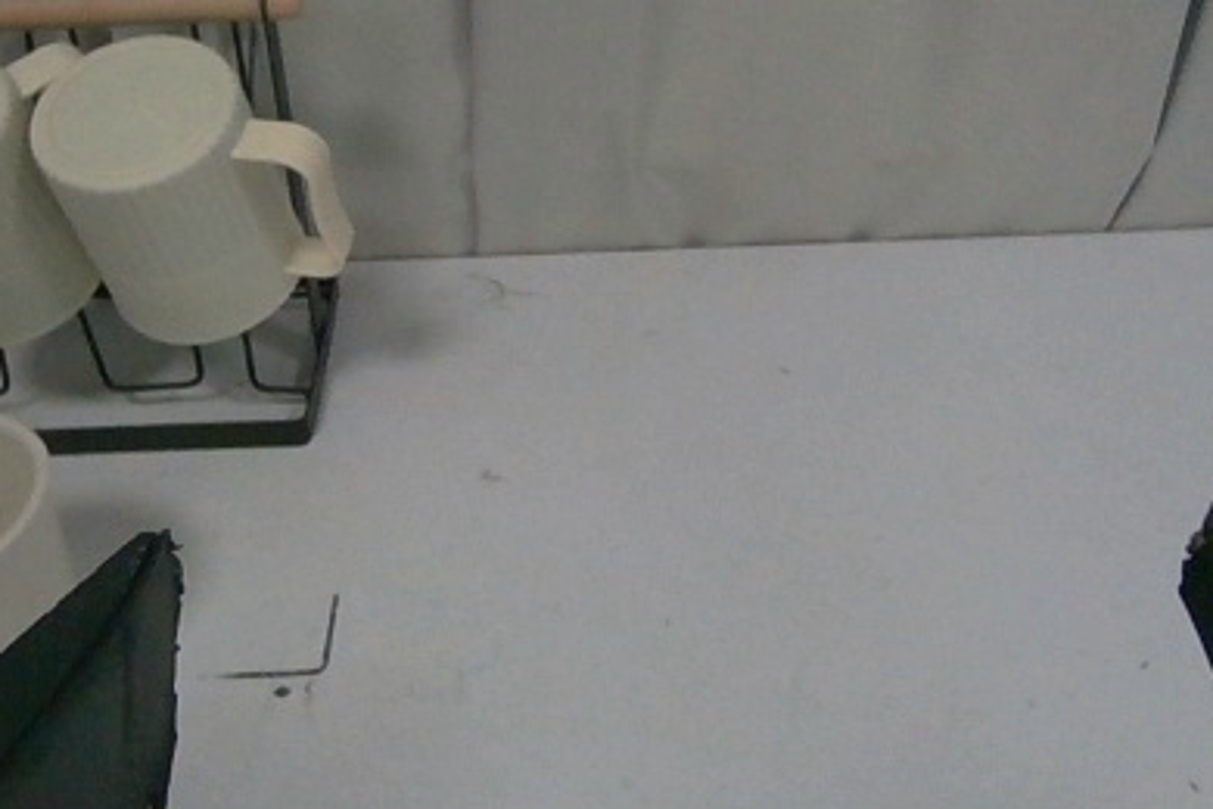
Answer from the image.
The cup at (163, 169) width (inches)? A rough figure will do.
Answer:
3 inches
